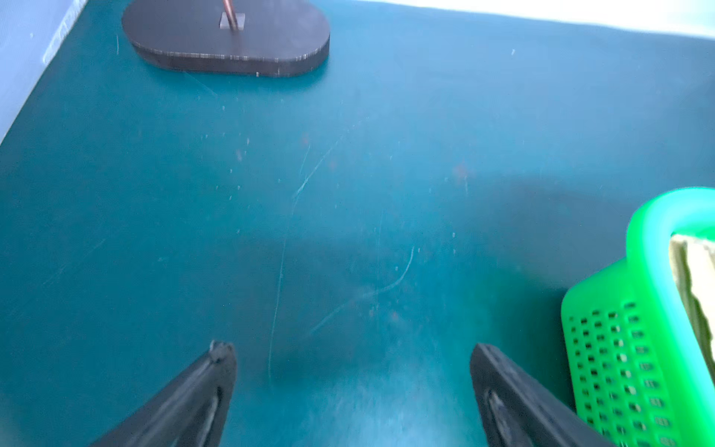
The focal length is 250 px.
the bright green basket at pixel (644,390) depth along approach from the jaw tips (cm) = 1.2
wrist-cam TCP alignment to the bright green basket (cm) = right by 14.5; down by 4.0
